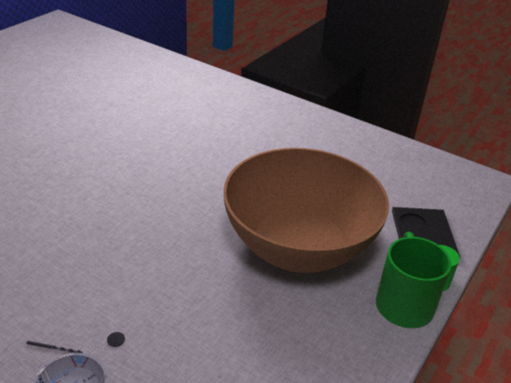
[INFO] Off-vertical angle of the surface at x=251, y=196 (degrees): 33°
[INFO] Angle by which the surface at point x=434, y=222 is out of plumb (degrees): 90°
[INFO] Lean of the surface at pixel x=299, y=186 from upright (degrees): 34°
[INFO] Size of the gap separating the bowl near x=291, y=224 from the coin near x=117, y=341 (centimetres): 18.5 cm
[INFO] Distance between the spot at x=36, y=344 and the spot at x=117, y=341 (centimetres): 9.1 cm
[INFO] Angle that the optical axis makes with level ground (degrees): 38°
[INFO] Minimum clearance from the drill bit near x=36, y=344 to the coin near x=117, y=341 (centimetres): 2.9 cm
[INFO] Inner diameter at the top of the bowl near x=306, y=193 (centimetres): 21.2 cm
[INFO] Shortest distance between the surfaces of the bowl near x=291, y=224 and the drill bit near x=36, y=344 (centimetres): 23.3 cm
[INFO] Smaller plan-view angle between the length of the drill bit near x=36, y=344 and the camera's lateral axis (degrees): 10°
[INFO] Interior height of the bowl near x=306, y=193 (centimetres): 8.1 cm
